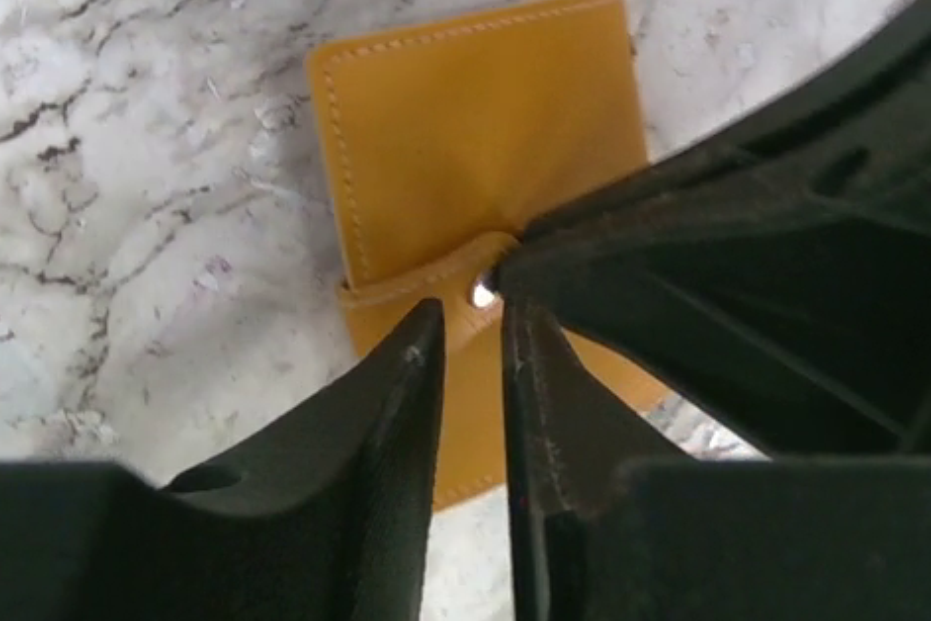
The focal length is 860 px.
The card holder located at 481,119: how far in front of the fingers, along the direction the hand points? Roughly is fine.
4 centimetres in the pointing direction.
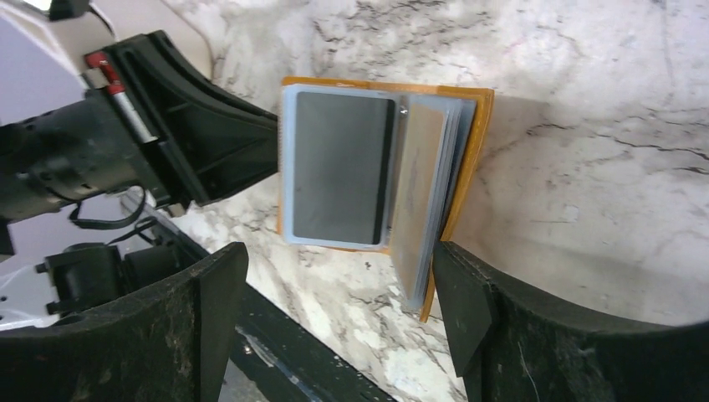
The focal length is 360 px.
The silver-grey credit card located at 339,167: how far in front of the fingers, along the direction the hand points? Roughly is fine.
5 centimetres in the pointing direction.
